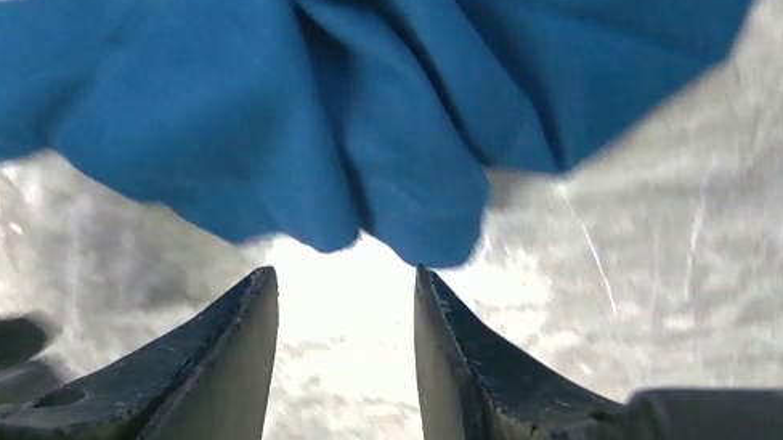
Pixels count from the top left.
Query: how much further does the gripper need to advance to be level with the blue cloth at <434, 4>
1) 49 mm
2) 74 mm
3) 114 mm
4) 174 mm
Result: 2
Query: How far should you strafe to line up with the blue cloth at <434, 4>?
1) right by 24 mm
2) left by 24 mm
Result: 1
